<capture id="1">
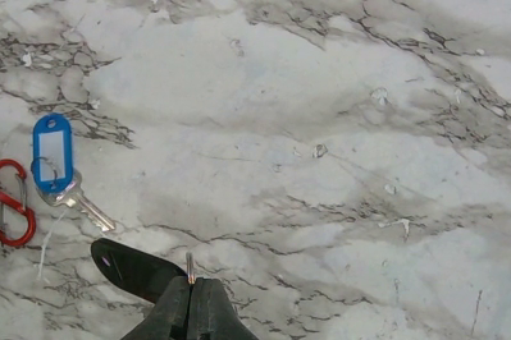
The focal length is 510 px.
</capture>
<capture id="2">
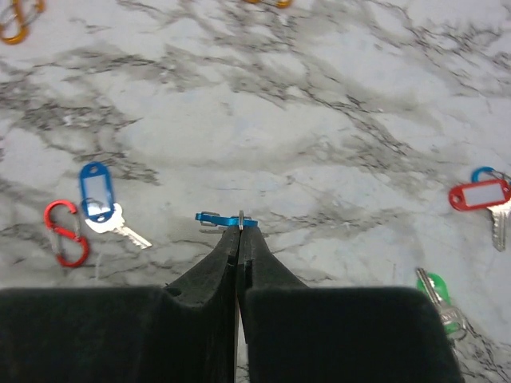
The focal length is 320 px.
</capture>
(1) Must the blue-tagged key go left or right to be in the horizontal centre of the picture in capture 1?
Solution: Right.
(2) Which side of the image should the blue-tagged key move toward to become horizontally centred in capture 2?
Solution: Right.
